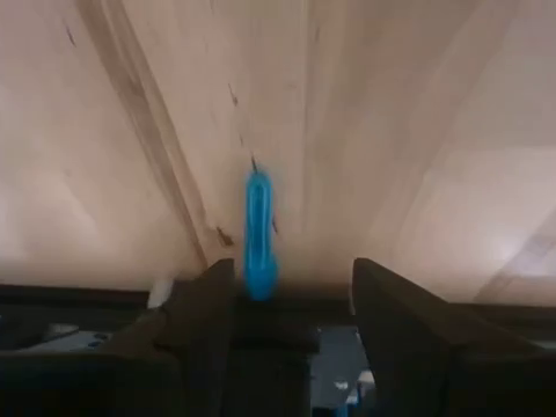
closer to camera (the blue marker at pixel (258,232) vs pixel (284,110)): pixel (284,110)
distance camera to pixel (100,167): 5.3 inches
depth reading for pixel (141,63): 3.9 inches
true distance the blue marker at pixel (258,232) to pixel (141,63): 3.1 inches
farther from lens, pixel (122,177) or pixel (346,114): pixel (122,177)
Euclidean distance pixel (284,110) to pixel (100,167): 2.9 inches
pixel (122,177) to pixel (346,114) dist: 3.4 inches
